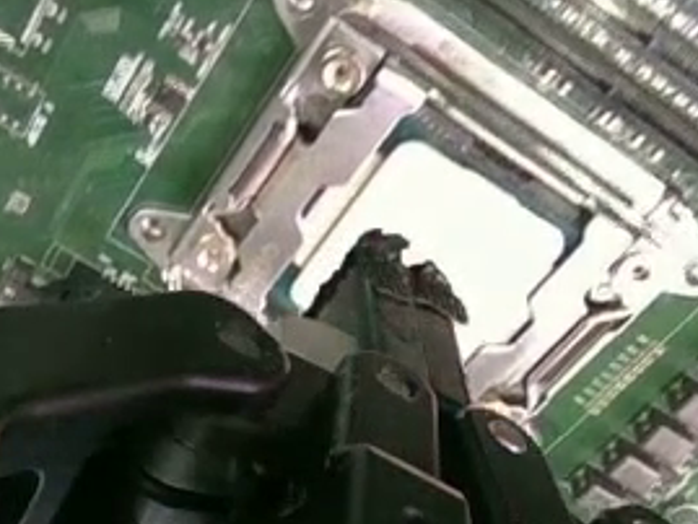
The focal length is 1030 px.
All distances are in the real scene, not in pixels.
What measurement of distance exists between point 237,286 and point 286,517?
4.22 inches

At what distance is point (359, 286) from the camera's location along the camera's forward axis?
0.15 meters

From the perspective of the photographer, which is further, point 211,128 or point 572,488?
point 572,488

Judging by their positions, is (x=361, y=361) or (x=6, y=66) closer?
(x=361, y=361)

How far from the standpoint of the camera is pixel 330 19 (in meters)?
0.18

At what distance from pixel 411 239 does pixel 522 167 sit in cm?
2.4

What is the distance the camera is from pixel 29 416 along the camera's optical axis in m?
0.08

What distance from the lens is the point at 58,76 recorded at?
0.640ft

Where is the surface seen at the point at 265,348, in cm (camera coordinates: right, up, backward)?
(-0.9, -1.0, -11.3)

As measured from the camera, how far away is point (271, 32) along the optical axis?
7.44 inches

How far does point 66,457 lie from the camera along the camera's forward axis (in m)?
0.09

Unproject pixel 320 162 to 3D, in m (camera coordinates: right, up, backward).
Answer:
(-0.005, 0.018, -0.192)

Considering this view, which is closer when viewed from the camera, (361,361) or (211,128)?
(361,361)

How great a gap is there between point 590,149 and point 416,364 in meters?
0.08

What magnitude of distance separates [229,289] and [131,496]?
0.346ft

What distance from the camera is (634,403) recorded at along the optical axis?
0.22 meters

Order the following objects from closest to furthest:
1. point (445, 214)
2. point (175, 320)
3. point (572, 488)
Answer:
1. point (175, 320)
2. point (445, 214)
3. point (572, 488)

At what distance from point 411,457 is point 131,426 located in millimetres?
29

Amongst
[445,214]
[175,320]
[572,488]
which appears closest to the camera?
[175,320]

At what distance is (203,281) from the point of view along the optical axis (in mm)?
208

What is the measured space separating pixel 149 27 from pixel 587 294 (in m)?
0.10

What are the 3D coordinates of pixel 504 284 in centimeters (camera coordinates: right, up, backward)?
(3.0, -0.5, -20.2)

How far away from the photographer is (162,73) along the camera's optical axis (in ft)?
0.64
